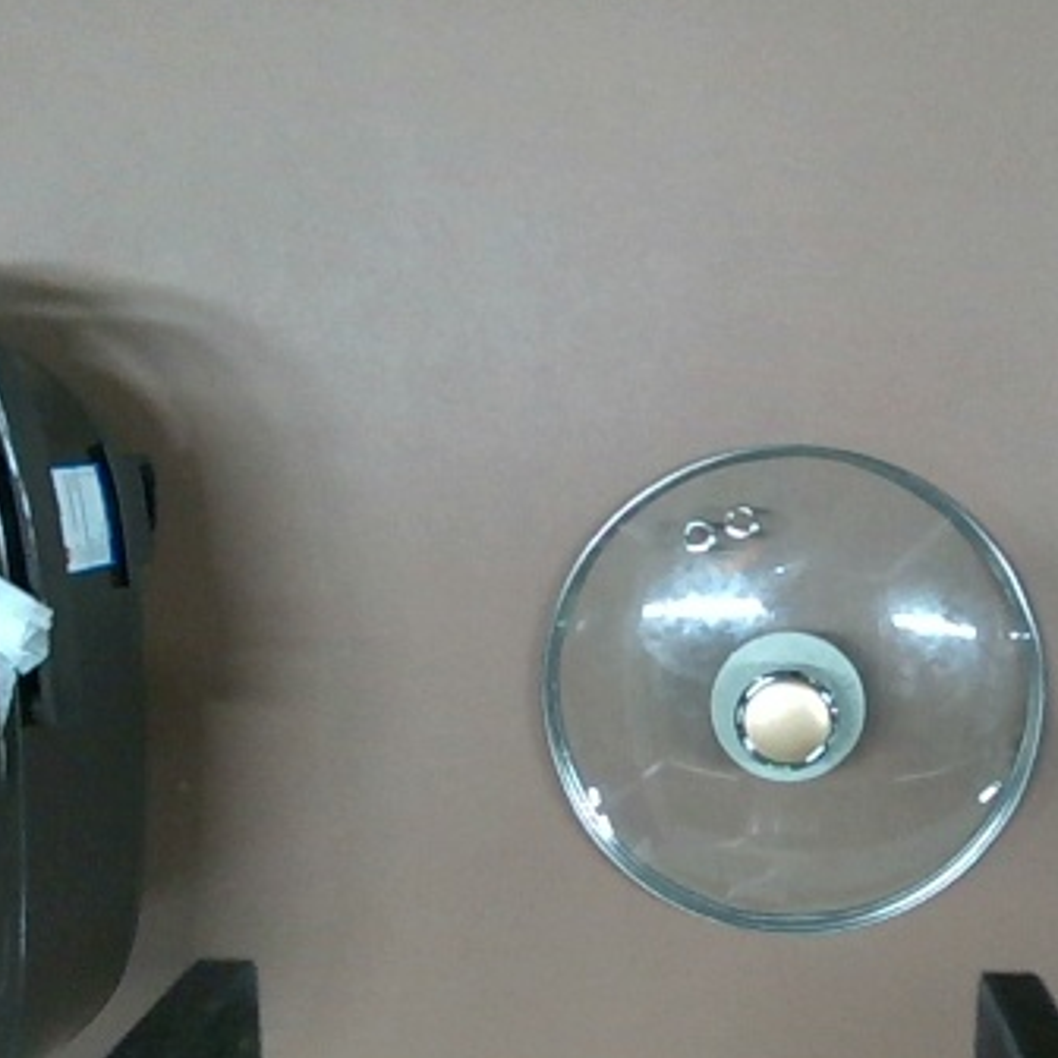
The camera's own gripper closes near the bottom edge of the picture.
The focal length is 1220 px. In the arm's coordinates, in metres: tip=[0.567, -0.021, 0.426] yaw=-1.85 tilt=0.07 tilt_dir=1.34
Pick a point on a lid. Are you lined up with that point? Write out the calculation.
Lid: pixel (795, 650)
Spot straight below the gripper: (736, 624)
Gap right in the image ≈ 0.027 m
Gap up in the image ≈ -0.008 m
Image right, in the arm's axes = (cos(yaw), sin(yaw)) = (cos(-1.85), sin(-1.85)) = (-0.276, -0.961)
Image up, in the arm's axes = (-sin(yaw), cos(yaw)) = (0.961, -0.276)
Move = gap right × image right + gap up × image up = 0.027 × (-0.276, -0.961) + (-0.008) × (0.961, -0.276) = (-0.015, -0.024) m
Target = tip + move = (0.567, -0.021) + (-0.015, -0.024) = (0.552, -0.045) m
Distance to move = √((-0.015)² + (-0.024)²) = 0.028 m
Lined up (within 0.02 m)? 0.028 ≥ 0.02, so no
